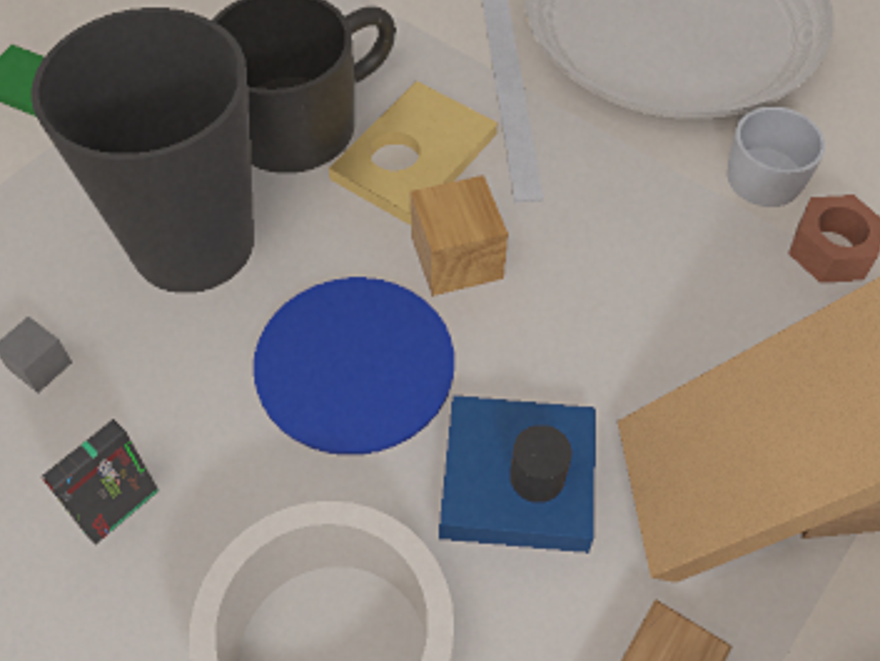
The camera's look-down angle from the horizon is 58°.
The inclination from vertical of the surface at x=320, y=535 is 2°.
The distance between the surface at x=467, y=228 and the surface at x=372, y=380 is 8 cm.
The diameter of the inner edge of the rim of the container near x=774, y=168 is 4 cm.
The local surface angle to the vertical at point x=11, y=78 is 90°.
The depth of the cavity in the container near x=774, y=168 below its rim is 3 cm.
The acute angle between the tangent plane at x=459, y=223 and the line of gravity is 90°.
